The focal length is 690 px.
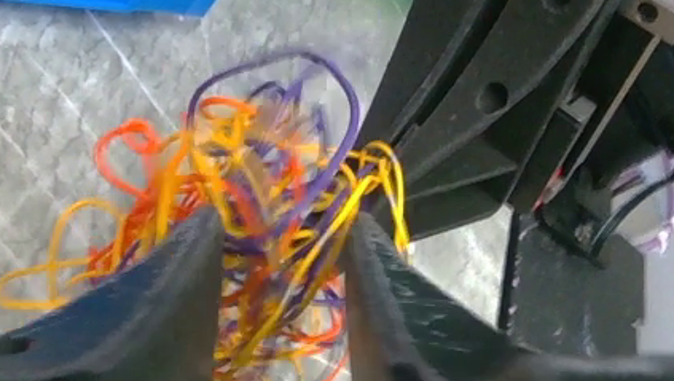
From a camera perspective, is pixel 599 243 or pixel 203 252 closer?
pixel 203 252

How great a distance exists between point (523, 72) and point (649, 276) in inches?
16.05

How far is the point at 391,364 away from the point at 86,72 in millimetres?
294

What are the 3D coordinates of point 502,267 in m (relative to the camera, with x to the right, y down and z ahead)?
(0.105, 0.048, 0.448)

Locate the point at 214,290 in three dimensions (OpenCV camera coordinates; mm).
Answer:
(-21, 17, 121)

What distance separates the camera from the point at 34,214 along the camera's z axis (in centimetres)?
28.4

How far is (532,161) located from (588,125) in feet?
0.070

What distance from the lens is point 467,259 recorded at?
16.88 inches

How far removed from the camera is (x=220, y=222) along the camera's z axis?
0.132m

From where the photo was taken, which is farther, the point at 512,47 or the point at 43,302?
the point at 43,302

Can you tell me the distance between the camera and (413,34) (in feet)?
0.671

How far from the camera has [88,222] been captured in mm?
296

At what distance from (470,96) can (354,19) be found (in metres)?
0.286

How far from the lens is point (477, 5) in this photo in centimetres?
19.2

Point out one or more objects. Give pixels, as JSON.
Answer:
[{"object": "cables", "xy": [262, 155]}]

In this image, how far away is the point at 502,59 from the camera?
19.1 centimetres

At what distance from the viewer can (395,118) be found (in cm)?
20.6

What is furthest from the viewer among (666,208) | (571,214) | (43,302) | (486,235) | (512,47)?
(666,208)
